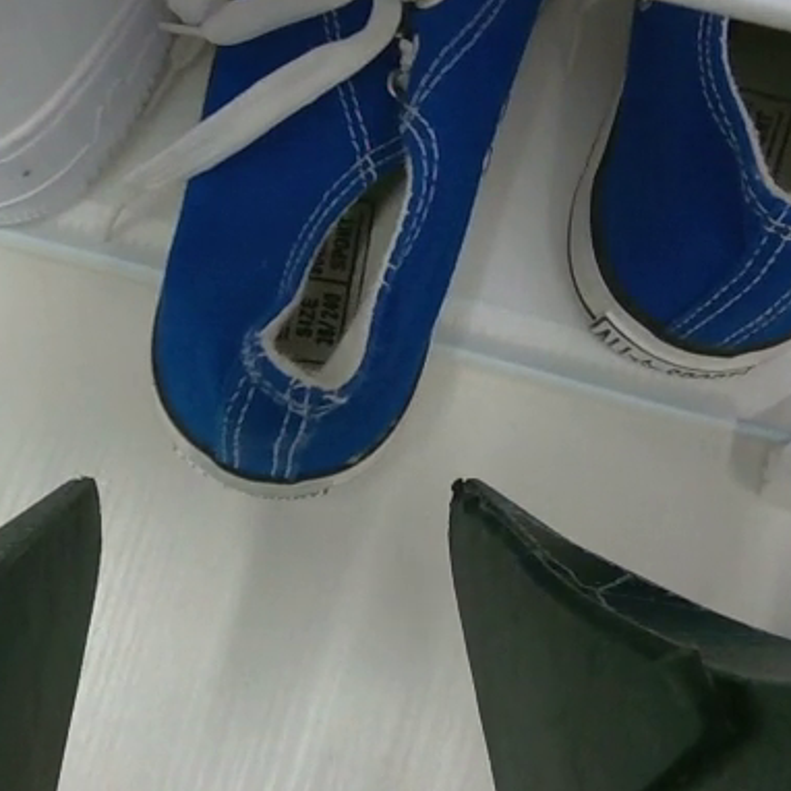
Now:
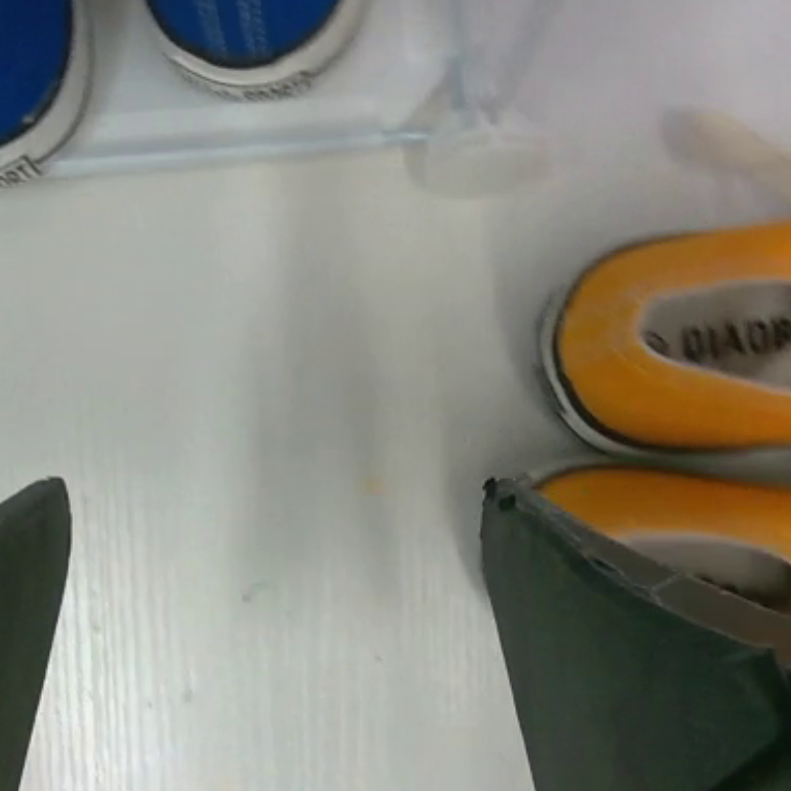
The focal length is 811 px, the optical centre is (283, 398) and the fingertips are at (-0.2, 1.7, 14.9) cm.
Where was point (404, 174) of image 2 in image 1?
[727, 460]
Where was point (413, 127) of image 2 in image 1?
[771, 424]
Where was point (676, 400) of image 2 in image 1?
out of view
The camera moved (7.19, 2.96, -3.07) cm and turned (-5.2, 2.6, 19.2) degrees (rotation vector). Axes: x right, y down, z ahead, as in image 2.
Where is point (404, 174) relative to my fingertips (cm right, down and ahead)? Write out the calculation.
Same point in image 1: (727, 460)
Lens distortion: small
With the camera's turn undone = (727, 460) rotated by (5.2, -2.6, -19.2) degrees = (667, 246)
Parallax in x = 667 - 404 = 263 px
Pixels from centre = 667 - 283 = 384 px
Depth = (focal length · move right - pixels from centre · move ahead) / parallax = (811 · 7.19 - 384 · (-3.07)) / 263 = (5831.09 - (-1178.88)) / 263 = 7009.97 / 263 = 26.7 cm
Right of the camera = (x - centre x) · depth / focal length = (404 - 283) · 26.7 / 811 = 4.0 cm
Down from the camera = (y - centre y) · depth / focal length = (174 - 398) · 26.7 / 811 = -7.4 cm
Offset = (right, down, depth) - fingertips = (4.0, -7.4, 26.7) - (-0.2, 1.7, 14.9) = (4.2, -9.1, 11.8) cm
Would closing now pinch that exact spot? no
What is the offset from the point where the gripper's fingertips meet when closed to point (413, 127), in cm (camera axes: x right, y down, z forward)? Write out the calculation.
Same point in image 1: (771, 424)
Lens distortion: small
With the camera's turn undone = (771, 424) rotated by (5.2, -2.6, -19.2) degrees = (697, 198)
Parallax in x = 697 - 413 = 284 px
Pixels from centre = 697 - 283 = 414 px
Depth = (focal length · move right - pixels from centre · move ahead) / parallax = (811 · 7.19 - 414 · (-3.07)) / 284 = (5831.09 - (-1270.98)) / 284 = 7102.07 / 284 = 25.0 cm
Right of the camera = (x - centre x) · depth / focal length = (413 - 283) · 25.0 / 811 = 4.0 cm
Down from the camera = (y - centre y) · depth / focal length = (127 - 398) · 25.0 / 811 = -8.4 cm
Offset = (right, down, depth) - fingertips = (4.0, -8.4, 25.0) - (-0.2, 1.7, 14.9) = (4.2, -10.1, 10.1) cm
Would closing now pinch that exact spot? no
